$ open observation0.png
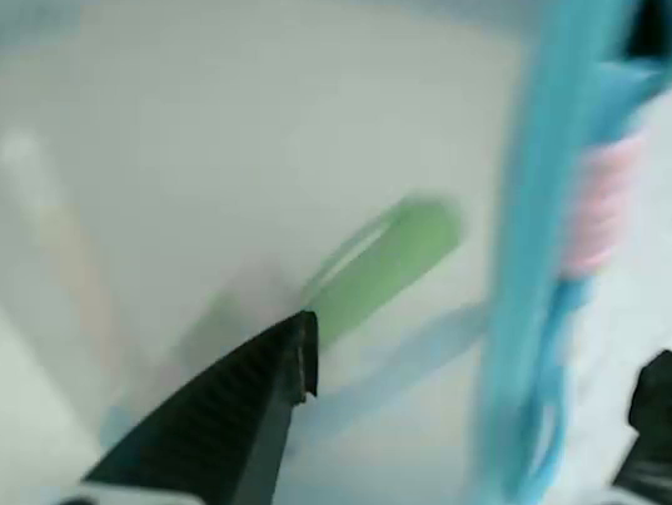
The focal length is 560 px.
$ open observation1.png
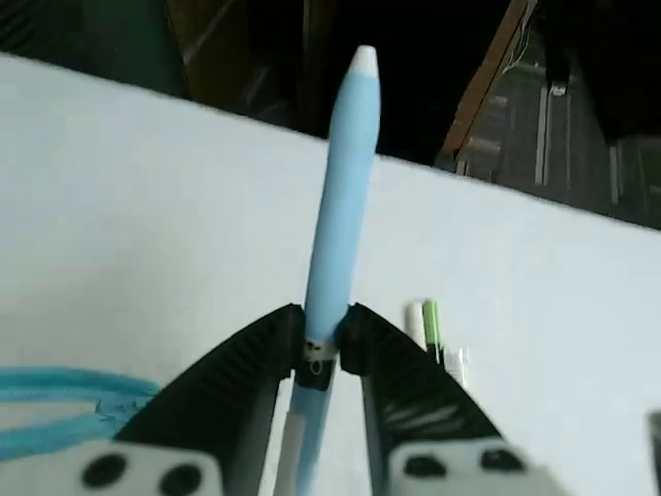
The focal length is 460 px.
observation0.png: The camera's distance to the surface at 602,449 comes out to 21 centimetres.
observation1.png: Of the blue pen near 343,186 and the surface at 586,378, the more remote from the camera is the surface at 586,378.
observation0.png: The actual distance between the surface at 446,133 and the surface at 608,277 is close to 14 centimetres.
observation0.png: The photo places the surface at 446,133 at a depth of 35 centimetres.
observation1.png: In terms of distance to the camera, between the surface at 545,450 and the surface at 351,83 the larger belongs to the surface at 545,450.
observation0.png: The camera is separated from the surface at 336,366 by 24 centimetres.
